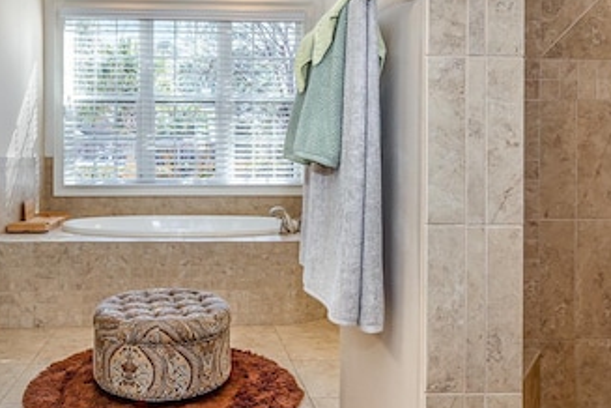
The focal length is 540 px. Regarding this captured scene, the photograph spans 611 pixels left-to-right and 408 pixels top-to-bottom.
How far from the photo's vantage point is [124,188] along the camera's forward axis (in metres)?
4.21

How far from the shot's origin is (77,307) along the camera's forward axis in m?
3.04

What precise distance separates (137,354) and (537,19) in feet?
6.12

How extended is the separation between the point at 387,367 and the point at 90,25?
12.9 feet

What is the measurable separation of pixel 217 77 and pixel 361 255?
3523 mm

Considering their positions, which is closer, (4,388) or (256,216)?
(4,388)

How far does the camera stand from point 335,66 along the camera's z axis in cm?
120

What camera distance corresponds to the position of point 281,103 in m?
4.50

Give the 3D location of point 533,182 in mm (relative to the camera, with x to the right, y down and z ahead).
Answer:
(721, -78, 1900)

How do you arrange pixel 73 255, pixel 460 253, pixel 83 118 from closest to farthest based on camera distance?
pixel 460 253
pixel 73 255
pixel 83 118

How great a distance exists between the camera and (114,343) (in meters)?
2.11

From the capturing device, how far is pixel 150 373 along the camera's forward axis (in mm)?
2107

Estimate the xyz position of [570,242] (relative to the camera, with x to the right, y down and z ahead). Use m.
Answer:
(0.85, 0.12, 1.96)

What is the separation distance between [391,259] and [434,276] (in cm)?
20

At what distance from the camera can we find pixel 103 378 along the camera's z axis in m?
2.16

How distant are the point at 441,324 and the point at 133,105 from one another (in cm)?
374

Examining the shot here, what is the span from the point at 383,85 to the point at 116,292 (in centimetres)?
237

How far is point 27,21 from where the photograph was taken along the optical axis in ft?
11.7

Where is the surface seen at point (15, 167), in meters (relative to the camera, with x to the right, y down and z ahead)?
(-1.98, -0.25, 3.39)

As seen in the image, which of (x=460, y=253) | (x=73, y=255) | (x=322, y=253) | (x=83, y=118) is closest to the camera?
(x=460, y=253)

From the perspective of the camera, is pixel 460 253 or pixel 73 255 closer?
pixel 460 253

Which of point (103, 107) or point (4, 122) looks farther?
point (103, 107)

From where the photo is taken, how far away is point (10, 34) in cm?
320
